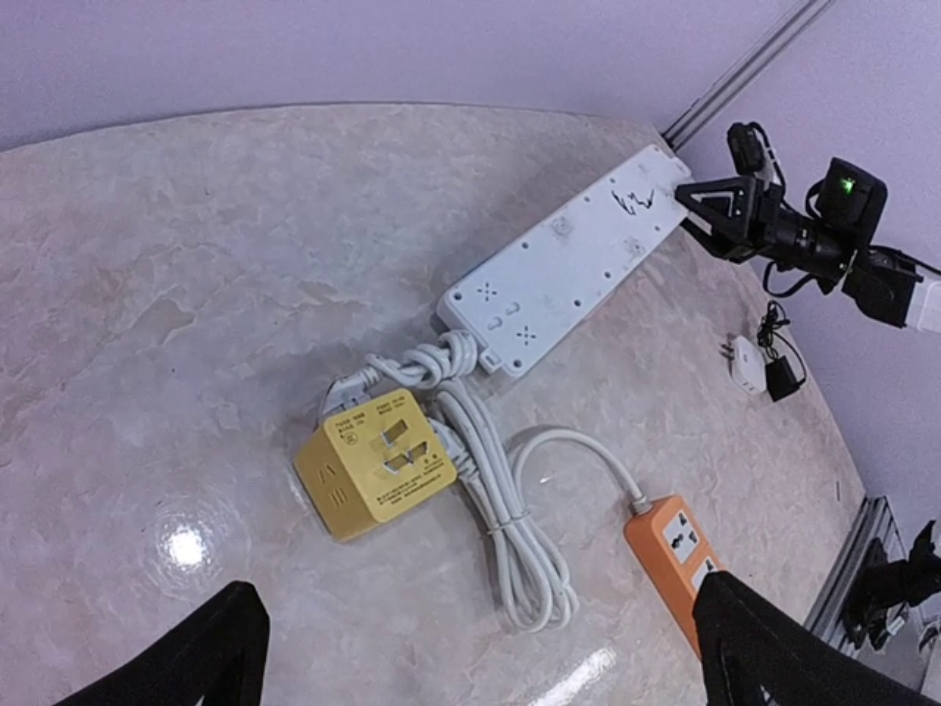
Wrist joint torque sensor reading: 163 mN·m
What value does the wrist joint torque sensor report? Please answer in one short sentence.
The wrist joint torque sensor reports 163 mN·m.
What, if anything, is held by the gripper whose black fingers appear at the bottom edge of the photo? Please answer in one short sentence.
That gripper is not holding anything.
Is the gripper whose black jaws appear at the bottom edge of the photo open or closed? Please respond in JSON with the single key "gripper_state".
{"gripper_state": "open"}
For a 0.2 m opening, is the long white socket strip seen at column 566, row 258 narrow enough? Yes or no?
Yes.
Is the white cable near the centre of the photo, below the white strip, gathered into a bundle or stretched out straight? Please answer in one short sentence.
The white cable is gathered into a bundle.
